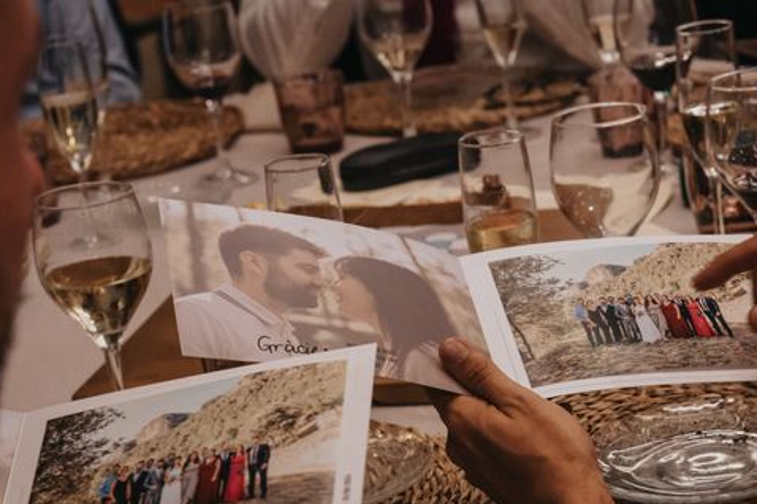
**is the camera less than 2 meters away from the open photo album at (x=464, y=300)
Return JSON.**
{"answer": true}

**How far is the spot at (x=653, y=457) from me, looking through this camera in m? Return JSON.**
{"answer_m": 1.51}

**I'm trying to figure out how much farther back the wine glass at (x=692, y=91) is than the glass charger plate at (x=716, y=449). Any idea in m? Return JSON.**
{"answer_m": 0.41}

